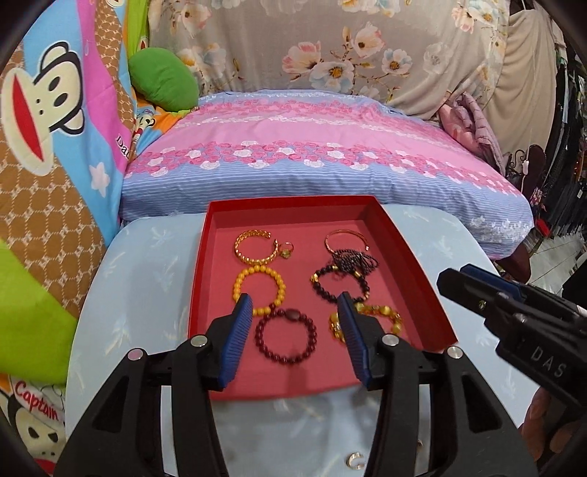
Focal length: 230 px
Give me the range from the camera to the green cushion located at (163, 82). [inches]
21.0in.

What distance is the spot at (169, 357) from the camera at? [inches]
2.7in.

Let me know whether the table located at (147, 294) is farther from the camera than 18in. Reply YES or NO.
NO.

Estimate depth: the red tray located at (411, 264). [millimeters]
239mm.

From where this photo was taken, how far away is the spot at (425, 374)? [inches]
2.4in.

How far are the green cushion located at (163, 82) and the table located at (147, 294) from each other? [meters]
0.716m.

